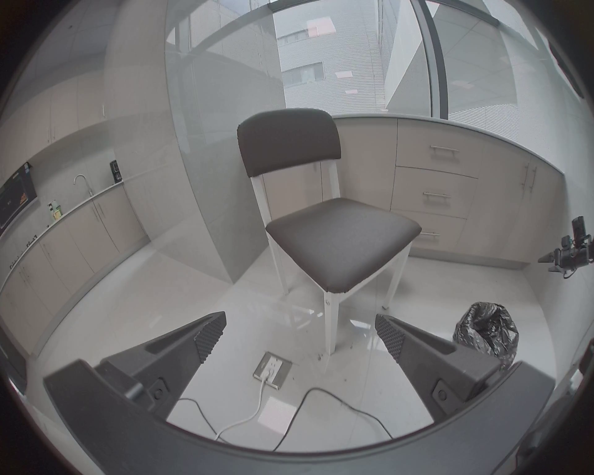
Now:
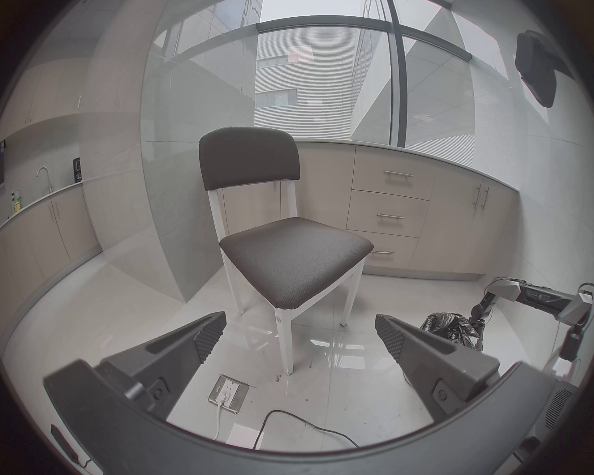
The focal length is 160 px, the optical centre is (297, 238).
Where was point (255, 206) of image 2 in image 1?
[296, 188]
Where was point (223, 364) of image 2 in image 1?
[268, 342]
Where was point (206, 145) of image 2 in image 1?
[245, 132]
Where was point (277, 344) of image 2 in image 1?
[322, 324]
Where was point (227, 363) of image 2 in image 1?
[272, 341]
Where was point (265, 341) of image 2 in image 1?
[307, 320]
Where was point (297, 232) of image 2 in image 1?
[342, 214]
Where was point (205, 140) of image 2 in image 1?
[242, 128]
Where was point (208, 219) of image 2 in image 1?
[250, 203]
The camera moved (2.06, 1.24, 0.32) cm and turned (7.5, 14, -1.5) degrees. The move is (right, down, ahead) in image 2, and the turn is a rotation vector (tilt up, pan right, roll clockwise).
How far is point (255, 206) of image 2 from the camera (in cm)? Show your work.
Same point in image 1: (296, 188)
Lens distortion: small
With the camera's turn undone = (296, 188) rotated by (-7.5, -14, 1.5) degrees = (258, 209)
Disparity in x = 258 - 255 = 3 px, too small to triangulate
Depth ~ 92.6 cm
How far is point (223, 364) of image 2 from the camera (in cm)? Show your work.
Same point in image 1: (268, 342)
Lens distortion: too large to triangulate
Depth ~ 49.1 cm
